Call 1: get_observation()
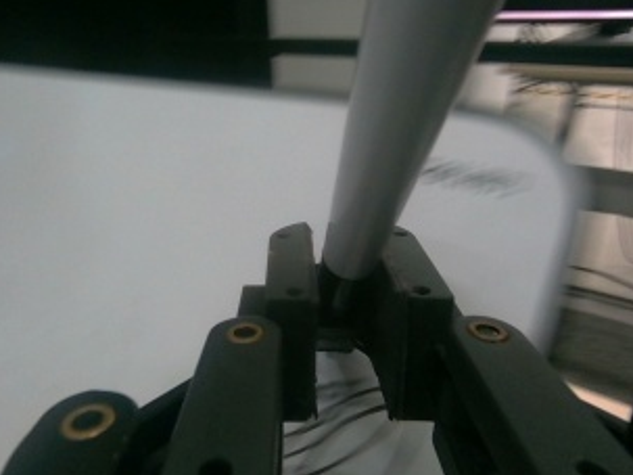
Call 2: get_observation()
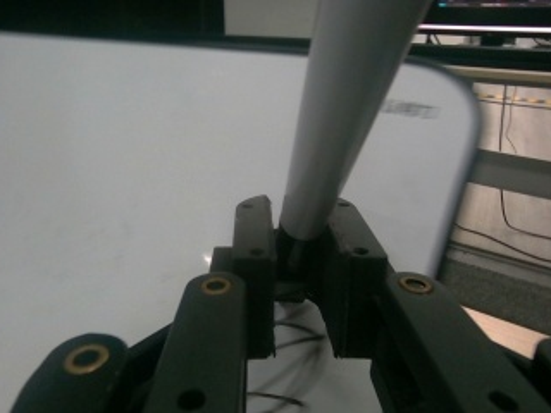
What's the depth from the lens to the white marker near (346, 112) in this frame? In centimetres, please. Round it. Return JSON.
{"estimate_cm": 5}
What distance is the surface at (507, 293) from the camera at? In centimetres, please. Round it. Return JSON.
{"estimate_cm": 144}
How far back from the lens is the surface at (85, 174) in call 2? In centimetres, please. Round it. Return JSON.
{"estimate_cm": 17}
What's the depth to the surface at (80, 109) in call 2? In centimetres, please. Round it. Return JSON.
{"estimate_cm": 20}
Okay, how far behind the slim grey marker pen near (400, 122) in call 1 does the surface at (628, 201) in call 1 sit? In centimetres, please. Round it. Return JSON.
{"estimate_cm": 141}
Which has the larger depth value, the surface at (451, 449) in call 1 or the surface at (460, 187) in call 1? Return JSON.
{"estimate": "surface at (460, 187) in call 1"}
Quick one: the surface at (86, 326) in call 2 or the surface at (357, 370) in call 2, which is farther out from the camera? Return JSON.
{"estimate": "surface at (86, 326) in call 2"}
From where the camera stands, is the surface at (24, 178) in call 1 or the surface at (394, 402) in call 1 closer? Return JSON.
{"estimate": "surface at (394, 402) in call 1"}
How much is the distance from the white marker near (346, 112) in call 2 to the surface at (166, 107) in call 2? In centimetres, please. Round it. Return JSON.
{"estimate_cm": 14}
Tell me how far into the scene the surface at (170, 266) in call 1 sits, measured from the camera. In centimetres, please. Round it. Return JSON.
{"estimate_cm": 15}
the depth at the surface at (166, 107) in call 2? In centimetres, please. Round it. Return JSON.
{"estimate_cm": 17}
